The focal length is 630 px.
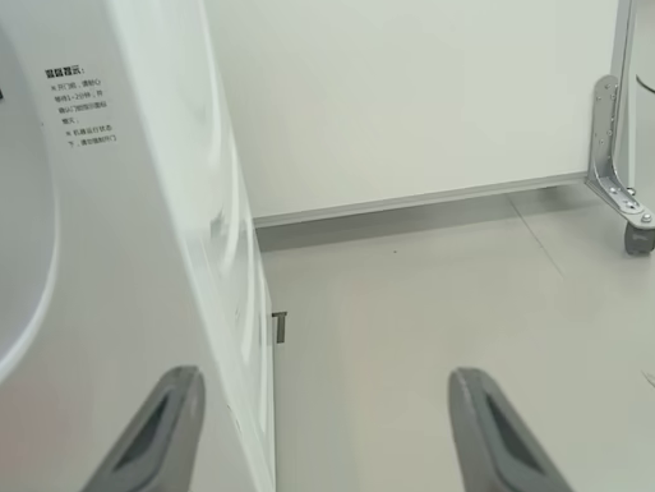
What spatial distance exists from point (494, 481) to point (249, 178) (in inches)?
37.79

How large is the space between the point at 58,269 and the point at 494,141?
0.769m

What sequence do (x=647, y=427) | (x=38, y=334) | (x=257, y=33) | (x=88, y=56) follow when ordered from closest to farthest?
(x=88, y=56) → (x=38, y=334) → (x=647, y=427) → (x=257, y=33)

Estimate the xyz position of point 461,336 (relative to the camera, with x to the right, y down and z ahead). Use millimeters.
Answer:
(172, 119, 826)

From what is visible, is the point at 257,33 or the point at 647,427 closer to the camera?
the point at 647,427

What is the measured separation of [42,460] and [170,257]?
213mm

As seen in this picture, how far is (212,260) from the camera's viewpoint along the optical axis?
0.459 m

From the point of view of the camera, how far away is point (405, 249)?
105.3 centimetres

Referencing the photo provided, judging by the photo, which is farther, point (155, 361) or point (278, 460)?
point (278, 460)

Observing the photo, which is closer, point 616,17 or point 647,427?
point 647,427

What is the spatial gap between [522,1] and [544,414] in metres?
0.551

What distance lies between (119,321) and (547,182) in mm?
822

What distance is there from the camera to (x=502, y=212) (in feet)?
3.695

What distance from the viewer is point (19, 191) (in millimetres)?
380

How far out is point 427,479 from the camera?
2.033 feet

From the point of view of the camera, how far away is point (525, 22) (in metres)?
0.914

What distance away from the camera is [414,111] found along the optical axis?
3.212 ft

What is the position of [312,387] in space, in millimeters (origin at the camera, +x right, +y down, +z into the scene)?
(-21, 175, 769)

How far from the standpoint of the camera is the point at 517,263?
3.184 feet

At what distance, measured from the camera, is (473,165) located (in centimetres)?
103.2

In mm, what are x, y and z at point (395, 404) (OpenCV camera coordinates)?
(77, 184, 725)

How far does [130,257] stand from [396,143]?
675 mm

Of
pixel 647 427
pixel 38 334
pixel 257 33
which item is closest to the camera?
pixel 38 334
